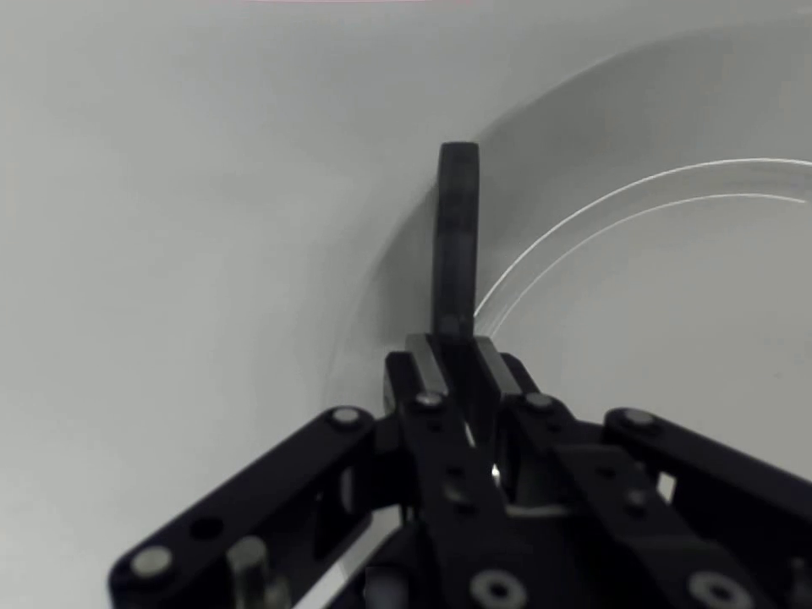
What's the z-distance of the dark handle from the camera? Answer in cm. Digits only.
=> 16.2
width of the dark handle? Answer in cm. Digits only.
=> 1.2
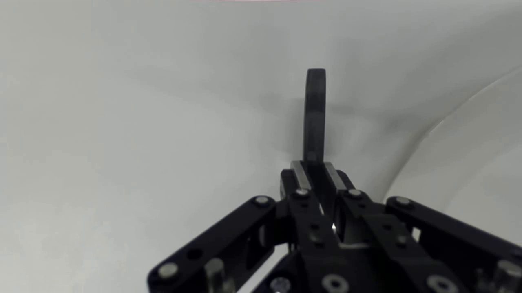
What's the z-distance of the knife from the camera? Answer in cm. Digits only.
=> 16.0
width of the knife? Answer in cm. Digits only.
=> 1.2
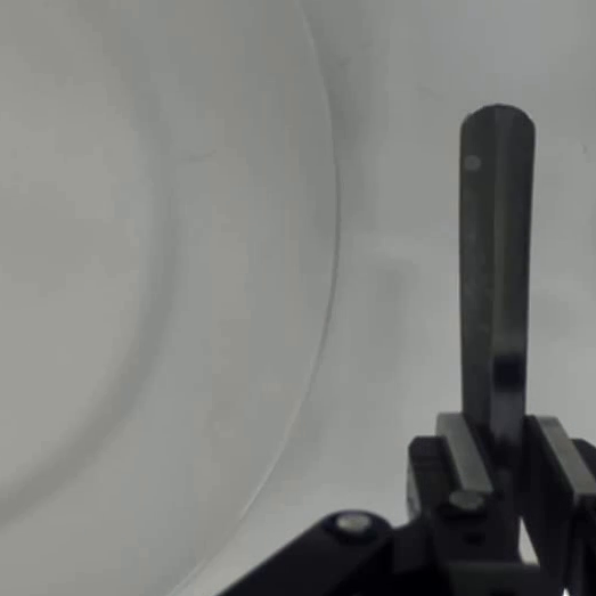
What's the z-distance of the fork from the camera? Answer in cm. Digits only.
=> 16.1
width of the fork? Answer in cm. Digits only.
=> 1.6
